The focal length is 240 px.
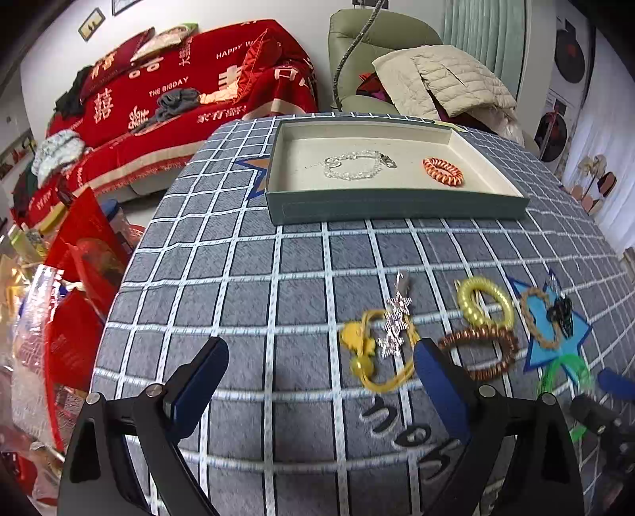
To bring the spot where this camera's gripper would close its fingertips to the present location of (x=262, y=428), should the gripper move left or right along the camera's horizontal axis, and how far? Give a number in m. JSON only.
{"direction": "left", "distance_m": 0.032}

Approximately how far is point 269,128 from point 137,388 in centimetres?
43.7

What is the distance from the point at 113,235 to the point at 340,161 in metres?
0.466

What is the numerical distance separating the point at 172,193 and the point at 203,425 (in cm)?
26.3

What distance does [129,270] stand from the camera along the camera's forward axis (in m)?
0.186

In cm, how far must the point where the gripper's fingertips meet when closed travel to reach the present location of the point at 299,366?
2.5

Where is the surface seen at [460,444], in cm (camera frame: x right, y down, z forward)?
(8.2, 10.1, 10.0)

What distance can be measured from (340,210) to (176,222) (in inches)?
6.77

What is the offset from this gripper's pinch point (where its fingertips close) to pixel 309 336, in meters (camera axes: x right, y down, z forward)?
(-0.007, 0.006, 0.019)

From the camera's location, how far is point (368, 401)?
123 millimetres

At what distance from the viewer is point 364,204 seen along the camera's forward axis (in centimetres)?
20.1

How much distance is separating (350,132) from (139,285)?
13.61 inches

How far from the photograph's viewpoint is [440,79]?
1.684ft

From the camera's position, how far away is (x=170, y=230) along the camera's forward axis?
0.219 meters

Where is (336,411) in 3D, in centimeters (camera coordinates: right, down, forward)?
(0.9, 7.7, 12.1)

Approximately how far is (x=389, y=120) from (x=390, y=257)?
27.1 cm

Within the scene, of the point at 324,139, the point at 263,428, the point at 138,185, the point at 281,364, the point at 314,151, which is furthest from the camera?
the point at 138,185

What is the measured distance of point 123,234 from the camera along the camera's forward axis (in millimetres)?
407

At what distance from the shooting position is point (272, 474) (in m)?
0.097

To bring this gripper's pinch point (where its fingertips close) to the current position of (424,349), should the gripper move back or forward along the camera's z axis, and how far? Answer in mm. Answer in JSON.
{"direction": "back", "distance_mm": 32}

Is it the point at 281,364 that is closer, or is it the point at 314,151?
the point at 281,364

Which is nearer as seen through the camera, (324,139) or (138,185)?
(324,139)

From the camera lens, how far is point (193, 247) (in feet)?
0.660

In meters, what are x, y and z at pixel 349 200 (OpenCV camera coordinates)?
(0.025, -0.059, 0.197)

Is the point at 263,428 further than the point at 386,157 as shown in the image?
No

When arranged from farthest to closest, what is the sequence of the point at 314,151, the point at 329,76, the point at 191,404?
the point at 329,76 → the point at 314,151 → the point at 191,404

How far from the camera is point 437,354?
0.301ft
